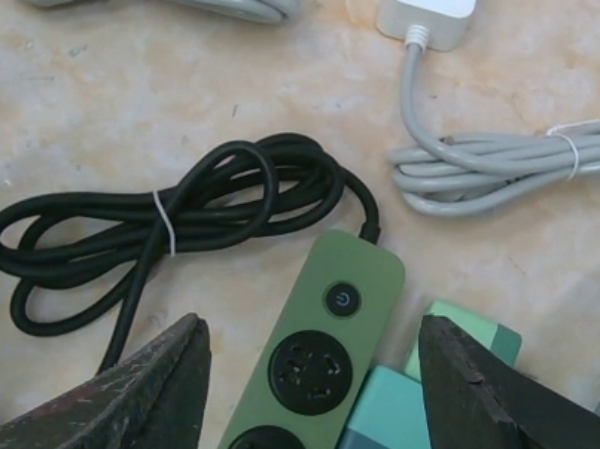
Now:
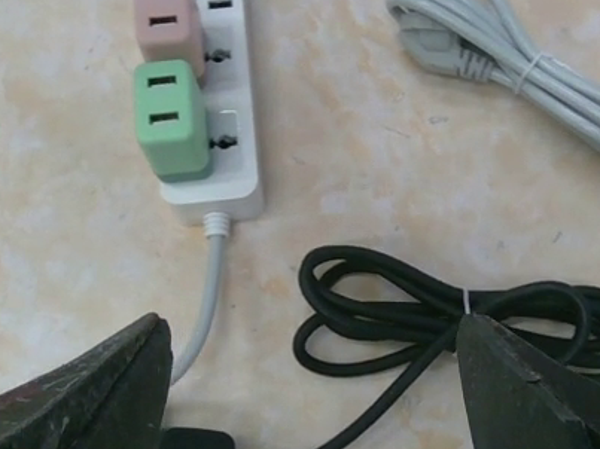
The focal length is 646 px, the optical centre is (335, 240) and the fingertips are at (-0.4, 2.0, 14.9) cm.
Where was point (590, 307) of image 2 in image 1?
[268, 153]
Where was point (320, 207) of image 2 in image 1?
out of view
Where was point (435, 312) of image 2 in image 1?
[144, 224]
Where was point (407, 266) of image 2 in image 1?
[91, 194]
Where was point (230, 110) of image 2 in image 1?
out of view
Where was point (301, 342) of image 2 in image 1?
[21, 315]
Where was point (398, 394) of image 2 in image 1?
[131, 316]
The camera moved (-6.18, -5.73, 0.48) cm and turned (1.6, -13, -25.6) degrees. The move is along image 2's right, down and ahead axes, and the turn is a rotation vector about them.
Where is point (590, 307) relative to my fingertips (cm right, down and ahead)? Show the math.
In image 1: (268, 153)
Lens distortion: small
With the camera's turn undone = (268, 153) rotated by (-1.6, 13, 25.6) degrees = (451, 182)
Shift in x = 451 - 590 = -139 px
Pixels from centre = 451 - 335 = 116 px
Depth = (focal length × move right - pixels from centre × move ahead) / shift = (646 × (-6.18) - 116 × 0.48) / (-139) = (-3992.28 - 55.68) / (-139) = -4047.96 / (-139) = 29.1 cm
Right of the camera = (x - centre x) × depth / focal length = (590 - 335) × 29.1 / 646 = 11.5 cm
Down from the camera = (y - centre y) × depth / focal length = (307 - 240) × 29.1 / 646 = 3.0 cm
Offset = (right, down, depth) - fingertips = (11.5, 3.0, 29.1) - (-0.4, 2.0, 14.9) = (11.9, 1.0, 14.2) cm
Would the fingertips close on that exact spot? no
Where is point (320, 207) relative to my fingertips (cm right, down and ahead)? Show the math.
In image 1: out of view, so can't triangulate
Depth ≈ 34.4 cm
Right of the camera = (x - centre x) × depth / focal length = (320 - 335) × 34.4 / 646 = -0.8 cm
Down from the camera = (y - centre y) × depth / focal length = (207 - 240) × 34.4 / 646 = -1.8 cm
Offset = (right, down, depth) - fingertips = (-0.8, -1.8, 34.4) - (-0.4, 2.0, 14.9) = (-0.4, -3.8, 19.5) cm
Would the fingertips close on that exact spot? no
